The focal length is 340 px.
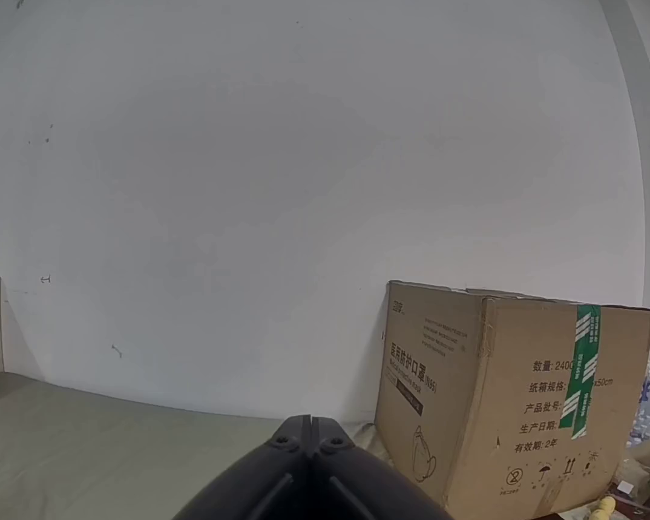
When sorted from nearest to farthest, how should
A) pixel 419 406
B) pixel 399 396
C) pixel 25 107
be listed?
pixel 419 406
pixel 399 396
pixel 25 107

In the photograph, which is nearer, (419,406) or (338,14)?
(419,406)

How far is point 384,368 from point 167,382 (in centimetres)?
74.5

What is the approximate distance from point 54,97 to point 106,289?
0.84 metres

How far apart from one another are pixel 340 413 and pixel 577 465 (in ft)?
2.55

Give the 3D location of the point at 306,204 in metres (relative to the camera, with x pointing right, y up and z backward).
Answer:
(-0.060, 0.182, -1.123)

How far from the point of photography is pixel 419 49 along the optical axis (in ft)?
3.85

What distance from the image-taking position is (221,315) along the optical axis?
3.559ft

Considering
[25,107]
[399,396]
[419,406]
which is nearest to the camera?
[419,406]

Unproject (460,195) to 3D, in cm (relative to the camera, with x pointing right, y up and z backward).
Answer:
(49.2, 23.4, -117.8)

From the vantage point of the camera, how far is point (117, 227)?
1.05 metres

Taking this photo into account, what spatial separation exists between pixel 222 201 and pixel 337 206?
38.1 cm

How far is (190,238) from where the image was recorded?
1079 millimetres

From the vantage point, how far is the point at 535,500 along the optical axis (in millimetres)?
532

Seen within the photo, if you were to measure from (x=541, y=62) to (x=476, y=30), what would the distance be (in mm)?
352

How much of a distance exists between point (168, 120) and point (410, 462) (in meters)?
1.29

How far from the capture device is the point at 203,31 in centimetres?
109.1

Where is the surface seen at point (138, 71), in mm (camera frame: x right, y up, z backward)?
(-693, 726, -1059)

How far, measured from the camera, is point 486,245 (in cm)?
118.6

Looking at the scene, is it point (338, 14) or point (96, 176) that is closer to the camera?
point (96, 176)

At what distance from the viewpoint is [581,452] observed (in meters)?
0.54

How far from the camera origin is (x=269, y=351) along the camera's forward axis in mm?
1099

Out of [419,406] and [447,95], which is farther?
[447,95]
